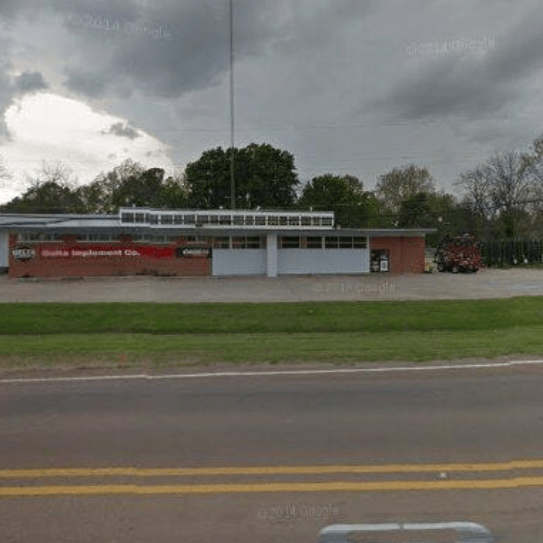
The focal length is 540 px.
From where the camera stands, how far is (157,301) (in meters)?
21.7

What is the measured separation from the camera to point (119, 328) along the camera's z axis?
53.1 ft

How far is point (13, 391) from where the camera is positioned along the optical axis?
322 inches

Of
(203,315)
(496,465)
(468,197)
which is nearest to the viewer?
(496,465)

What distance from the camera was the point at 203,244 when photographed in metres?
36.8

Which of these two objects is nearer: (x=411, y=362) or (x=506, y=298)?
(x=411, y=362)

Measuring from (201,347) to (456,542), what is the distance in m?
8.32

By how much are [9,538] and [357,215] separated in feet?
229

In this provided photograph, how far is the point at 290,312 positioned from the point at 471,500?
1372cm

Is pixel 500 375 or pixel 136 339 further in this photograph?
pixel 136 339

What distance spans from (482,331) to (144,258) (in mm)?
25930

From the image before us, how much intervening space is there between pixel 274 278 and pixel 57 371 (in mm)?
25639

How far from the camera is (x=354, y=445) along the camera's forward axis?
531cm

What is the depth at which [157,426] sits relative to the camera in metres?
6.22

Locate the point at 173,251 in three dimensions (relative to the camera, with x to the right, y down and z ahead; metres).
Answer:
(-6.29, -1.36, 36.24)

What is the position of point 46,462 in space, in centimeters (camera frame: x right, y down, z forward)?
(-200, 171, 525)

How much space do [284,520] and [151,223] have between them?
42.9 metres

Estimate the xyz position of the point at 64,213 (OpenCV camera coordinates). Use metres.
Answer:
(-26.50, -7.76, 73.54)

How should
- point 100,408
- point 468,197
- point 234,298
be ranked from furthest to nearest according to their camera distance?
point 468,197
point 234,298
point 100,408

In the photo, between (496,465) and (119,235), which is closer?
(496,465)

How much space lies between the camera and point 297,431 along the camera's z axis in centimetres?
584

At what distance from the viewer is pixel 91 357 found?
1046cm

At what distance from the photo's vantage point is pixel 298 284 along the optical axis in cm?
3028
